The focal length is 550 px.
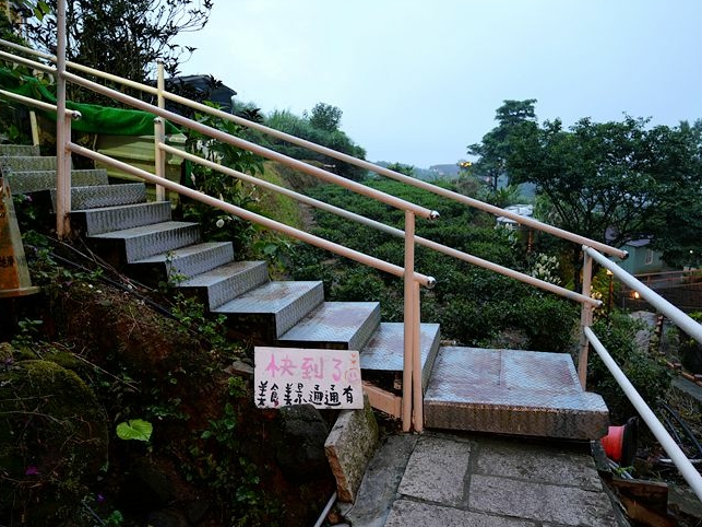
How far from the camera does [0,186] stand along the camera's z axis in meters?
2.33

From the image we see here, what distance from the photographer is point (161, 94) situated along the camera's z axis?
3.70 meters

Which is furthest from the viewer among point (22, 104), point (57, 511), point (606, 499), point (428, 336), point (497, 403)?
point (22, 104)

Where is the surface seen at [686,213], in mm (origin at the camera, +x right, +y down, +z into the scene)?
(7491, -1122, 12484)

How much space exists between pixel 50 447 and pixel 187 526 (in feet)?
2.19

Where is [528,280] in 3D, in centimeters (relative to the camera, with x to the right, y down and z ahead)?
(93, 9, 289)

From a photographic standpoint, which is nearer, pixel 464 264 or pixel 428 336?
pixel 428 336

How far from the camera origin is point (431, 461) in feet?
7.64

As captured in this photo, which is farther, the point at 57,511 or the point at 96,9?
the point at 96,9

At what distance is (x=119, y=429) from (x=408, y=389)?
1.25 metres

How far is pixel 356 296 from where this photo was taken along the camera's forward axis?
17.7ft

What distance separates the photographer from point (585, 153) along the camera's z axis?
12496 mm

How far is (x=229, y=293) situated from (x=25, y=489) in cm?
157

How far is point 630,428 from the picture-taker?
2.67 meters

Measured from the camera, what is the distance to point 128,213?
3412 mm

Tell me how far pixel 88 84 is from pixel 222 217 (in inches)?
48.2

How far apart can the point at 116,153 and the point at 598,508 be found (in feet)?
14.2

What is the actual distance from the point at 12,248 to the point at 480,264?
2.36m

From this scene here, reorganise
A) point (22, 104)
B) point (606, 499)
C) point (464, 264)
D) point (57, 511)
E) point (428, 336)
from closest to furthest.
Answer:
point (57, 511) < point (606, 499) < point (428, 336) < point (22, 104) < point (464, 264)

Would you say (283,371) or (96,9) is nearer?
(283,371)

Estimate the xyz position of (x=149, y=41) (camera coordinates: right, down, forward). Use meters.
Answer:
(-2.39, -2.63, 6.35)

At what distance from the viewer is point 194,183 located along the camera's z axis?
4.19 meters

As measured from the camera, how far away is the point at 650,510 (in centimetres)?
237
